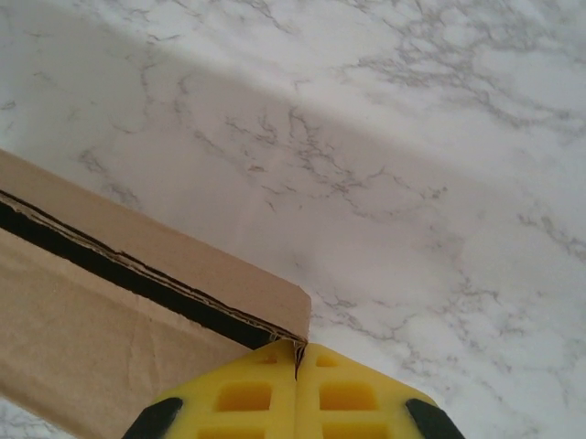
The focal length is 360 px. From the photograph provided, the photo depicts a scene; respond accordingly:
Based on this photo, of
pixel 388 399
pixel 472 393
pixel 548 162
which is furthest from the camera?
pixel 548 162

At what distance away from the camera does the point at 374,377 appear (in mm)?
71

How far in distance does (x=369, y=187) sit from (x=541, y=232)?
0.479ft

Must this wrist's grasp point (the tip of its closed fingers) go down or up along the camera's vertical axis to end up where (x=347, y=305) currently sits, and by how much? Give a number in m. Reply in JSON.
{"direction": "down", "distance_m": 0.028}

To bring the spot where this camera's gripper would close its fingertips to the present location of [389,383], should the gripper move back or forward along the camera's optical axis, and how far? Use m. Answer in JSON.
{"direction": "back", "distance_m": 0.025}

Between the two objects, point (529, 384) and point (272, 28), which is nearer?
point (529, 384)

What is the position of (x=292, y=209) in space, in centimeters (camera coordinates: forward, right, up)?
(29.5, 0.0, 1.0)

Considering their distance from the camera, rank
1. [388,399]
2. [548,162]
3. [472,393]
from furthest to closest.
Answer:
[548,162] → [472,393] → [388,399]

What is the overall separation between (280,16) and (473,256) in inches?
10.73

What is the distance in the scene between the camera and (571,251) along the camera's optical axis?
291 millimetres

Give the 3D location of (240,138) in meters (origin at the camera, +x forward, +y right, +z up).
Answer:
(0.307, -0.045, 0.072)

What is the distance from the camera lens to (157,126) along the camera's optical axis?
308mm

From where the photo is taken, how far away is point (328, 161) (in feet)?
0.996

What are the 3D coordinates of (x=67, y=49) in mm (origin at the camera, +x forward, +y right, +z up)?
(322, -204, 156)

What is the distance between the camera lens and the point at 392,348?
0.901 ft

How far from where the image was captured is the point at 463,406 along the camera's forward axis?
26.7 centimetres

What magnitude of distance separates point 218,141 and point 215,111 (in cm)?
2.8

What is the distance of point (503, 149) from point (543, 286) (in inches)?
4.64

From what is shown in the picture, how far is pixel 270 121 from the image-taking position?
0.310 meters

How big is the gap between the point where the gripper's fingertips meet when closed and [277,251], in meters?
0.196

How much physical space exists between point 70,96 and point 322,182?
234 mm

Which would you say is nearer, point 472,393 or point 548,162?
point 472,393

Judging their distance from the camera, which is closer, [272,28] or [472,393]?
[472,393]

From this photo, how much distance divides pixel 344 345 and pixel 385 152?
0.162 metres

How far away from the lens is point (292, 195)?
0.976ft

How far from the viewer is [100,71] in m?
0.318

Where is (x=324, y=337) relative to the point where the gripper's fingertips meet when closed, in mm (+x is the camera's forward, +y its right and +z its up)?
(182, 24, -52)
